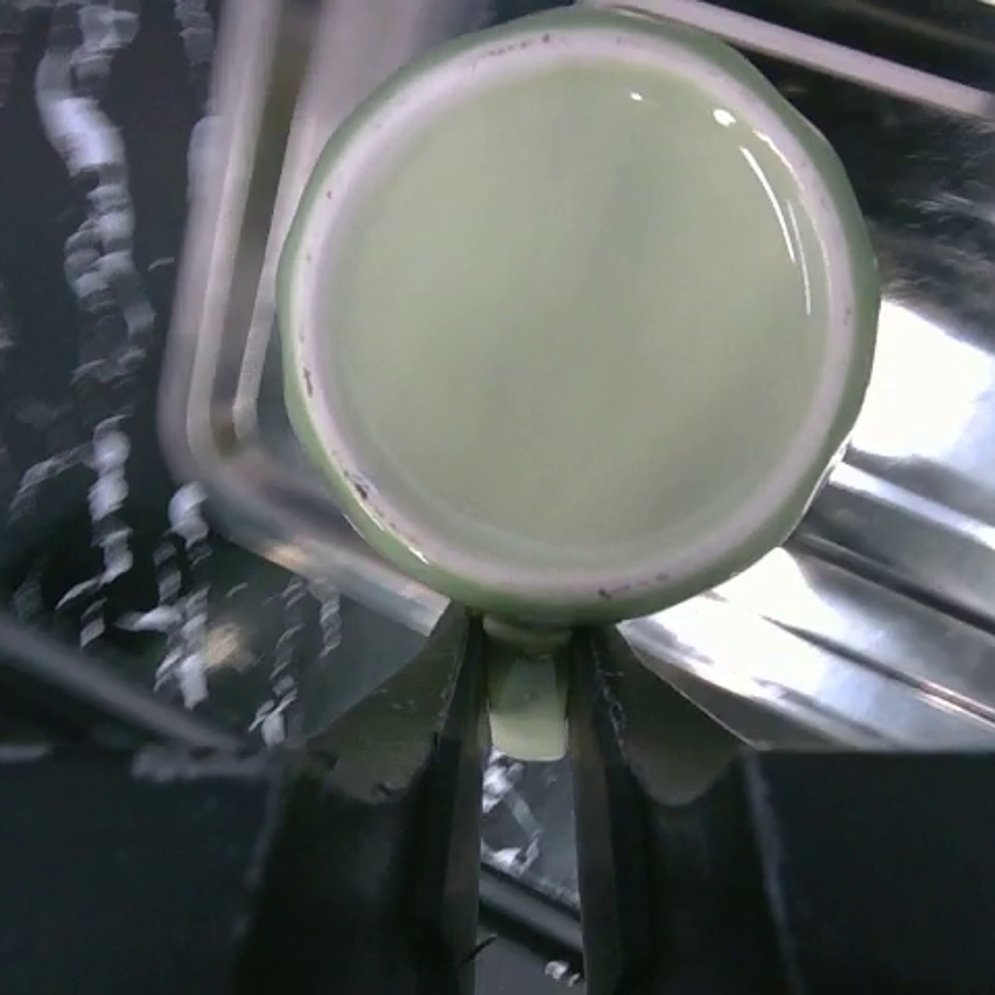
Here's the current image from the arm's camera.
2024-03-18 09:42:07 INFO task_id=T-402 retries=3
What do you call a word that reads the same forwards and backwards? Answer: A palindrome
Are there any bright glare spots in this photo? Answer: Yes, strong white glare shows on the shiny metal surface at the right.
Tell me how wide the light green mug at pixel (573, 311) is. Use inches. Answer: About 3 inches
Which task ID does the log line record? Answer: T-402
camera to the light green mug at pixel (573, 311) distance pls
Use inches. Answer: About 4 inches
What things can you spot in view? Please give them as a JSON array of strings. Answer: ["light green mug", "dark gripper fingers", "shiny metal surface", "dark glossy surface"]
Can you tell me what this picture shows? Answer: A gripper holds a pale green mug by its handle, with the mug's underside facing the camera, above a shiny metal surface and a dark, glossy one.
